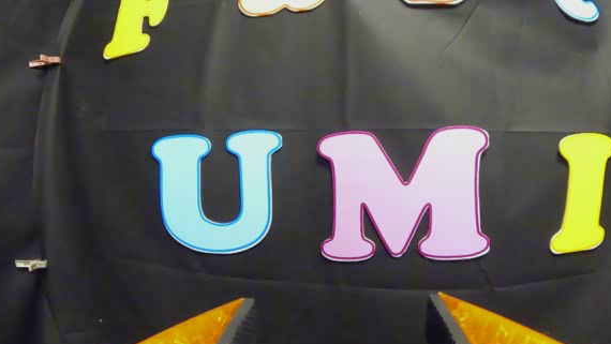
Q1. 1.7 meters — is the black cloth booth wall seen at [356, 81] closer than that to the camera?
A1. yes

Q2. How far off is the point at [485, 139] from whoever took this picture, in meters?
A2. 0.650

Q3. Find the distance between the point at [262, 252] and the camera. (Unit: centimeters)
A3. 74.9

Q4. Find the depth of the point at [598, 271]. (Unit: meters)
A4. 0.568

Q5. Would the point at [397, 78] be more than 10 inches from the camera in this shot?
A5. yes

